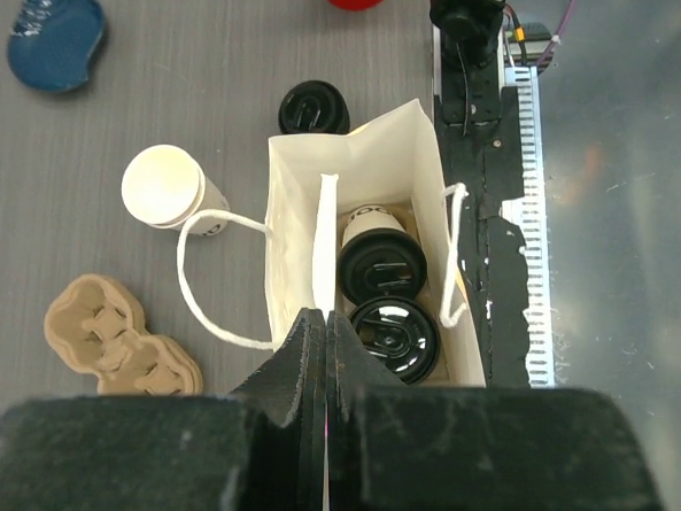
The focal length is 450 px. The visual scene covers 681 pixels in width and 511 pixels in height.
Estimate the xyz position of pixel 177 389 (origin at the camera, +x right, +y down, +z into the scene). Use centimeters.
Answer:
(-20.0, 16.5, 54.5)

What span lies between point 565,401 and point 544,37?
2.174 ft

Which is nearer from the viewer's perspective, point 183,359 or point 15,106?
point 183,359

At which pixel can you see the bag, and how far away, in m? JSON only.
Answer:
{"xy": [288, 239], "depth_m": 0.357}

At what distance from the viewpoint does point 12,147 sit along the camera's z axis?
0.671 meters

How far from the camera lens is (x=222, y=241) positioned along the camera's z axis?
0.597 metres

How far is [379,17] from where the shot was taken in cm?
62.1

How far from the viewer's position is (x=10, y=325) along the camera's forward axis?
62.0 centimetres

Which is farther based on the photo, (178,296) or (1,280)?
(1,280)

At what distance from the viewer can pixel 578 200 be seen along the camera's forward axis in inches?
21.26

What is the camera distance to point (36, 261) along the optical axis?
2.073ft

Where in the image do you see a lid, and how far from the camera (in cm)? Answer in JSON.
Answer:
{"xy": [163, 186], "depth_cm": 48.3}

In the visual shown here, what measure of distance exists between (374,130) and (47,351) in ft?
1.834

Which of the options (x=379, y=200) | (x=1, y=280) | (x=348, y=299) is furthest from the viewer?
(x=1, y=280)

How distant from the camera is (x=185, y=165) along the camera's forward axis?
1.582 feet

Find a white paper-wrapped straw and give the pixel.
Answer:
[324,239]

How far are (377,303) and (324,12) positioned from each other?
453 mm

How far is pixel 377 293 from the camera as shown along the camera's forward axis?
43.5 centimetres

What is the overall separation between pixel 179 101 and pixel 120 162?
12.2 cm

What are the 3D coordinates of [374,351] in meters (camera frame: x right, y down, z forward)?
(0.030, 0.083, 0.387)
